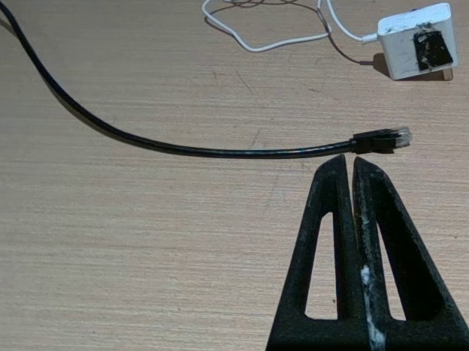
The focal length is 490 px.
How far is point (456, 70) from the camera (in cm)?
47.7
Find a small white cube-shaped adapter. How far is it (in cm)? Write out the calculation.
Position in the image: (415, 34)
Opposite edges: (383, 49), (453, 33)
Apparent size = sqrt((453 - 383)^2 + (49 - 33)^2) = 72 px
Actual size ≈ 6.1 cm
Distance from the camera = focal length * actual size / apparent size = 490 * 6.1 / 72 = 41.5 cm
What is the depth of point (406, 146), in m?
0.393
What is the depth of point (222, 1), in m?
0.571
